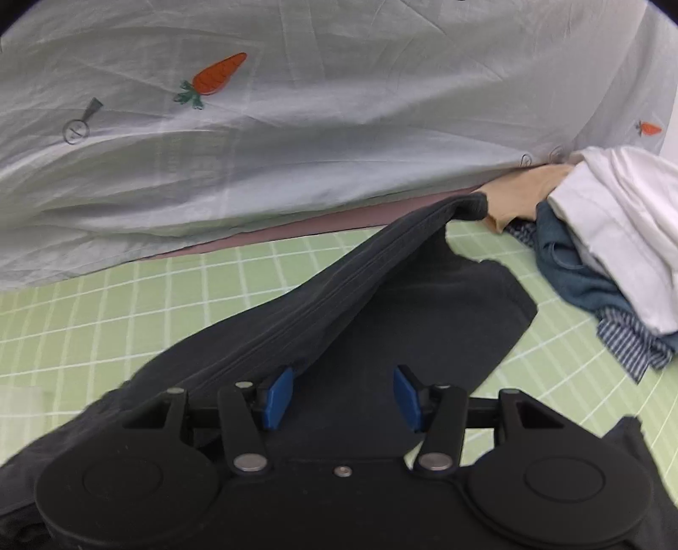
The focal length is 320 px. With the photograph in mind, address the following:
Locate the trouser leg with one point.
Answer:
(381, 288)

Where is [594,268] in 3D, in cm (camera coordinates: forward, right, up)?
(32.5, 33.4, 3.3)

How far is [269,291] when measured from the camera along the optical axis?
293 mm

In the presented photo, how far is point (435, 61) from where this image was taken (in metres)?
0.28

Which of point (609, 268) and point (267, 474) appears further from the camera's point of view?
point (609, 268)

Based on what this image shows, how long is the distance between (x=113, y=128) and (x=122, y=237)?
0.12m

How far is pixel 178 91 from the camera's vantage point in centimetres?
21.1

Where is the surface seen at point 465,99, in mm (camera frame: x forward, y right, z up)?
(326, 153, 247)

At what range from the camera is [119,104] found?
0.19 metres

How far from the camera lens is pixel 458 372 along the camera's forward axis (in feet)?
0.81

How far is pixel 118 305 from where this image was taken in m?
0.25

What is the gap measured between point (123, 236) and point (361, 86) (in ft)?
0.99

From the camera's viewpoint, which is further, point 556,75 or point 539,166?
point 539,166

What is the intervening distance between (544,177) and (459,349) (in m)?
0.37

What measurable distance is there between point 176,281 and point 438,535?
31.1cm

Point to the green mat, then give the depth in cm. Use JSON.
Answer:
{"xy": [126, 305], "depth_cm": 25.3}

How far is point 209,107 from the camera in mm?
237

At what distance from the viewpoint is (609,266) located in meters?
0.31

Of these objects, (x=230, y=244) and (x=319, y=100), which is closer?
(x=319, y=100)
